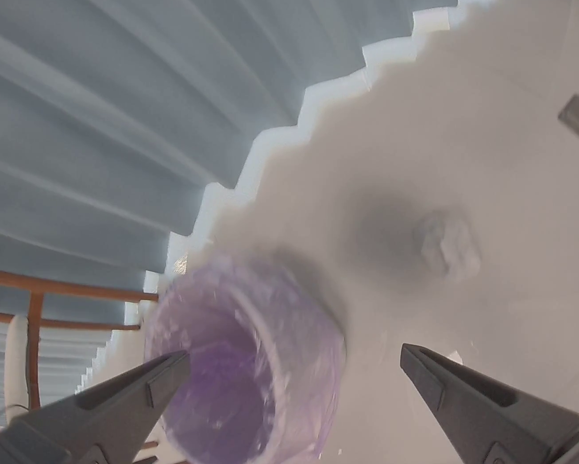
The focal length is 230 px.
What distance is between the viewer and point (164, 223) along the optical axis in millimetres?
562

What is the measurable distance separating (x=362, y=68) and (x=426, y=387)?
66.1 centimetres

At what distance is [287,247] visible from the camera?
0.496 meters

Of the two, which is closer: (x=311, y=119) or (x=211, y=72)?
(x=211, y=72)

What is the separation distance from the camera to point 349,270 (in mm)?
408

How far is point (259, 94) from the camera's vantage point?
1.513ft

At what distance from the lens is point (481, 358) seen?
24.8 centimetres

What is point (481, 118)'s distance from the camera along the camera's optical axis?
341 millimetres

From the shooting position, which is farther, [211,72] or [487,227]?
[211,72]

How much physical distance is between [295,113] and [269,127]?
0.081m

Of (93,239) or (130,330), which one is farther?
(130,330)

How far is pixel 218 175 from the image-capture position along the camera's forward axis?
0.540m

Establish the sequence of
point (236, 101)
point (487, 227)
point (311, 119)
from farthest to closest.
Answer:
point (311, 119)
point (236, 101)
point (487, 227)

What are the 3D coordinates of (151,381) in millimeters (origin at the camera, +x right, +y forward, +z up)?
(-48, 63, -51)

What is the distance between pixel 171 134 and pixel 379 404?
2.068ft

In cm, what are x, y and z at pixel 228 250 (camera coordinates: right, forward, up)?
(-15.9, 58.9, -4.6)

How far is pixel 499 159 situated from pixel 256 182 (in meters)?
0.550

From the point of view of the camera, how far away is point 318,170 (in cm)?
51.1

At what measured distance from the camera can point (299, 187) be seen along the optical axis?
0.526m

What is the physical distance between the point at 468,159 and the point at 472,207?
0.312ft

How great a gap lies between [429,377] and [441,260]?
0.325m

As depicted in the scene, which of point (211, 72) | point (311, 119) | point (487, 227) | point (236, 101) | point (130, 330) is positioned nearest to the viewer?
point (487, 227)

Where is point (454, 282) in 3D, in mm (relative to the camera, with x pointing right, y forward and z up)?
(261, 307, -78)
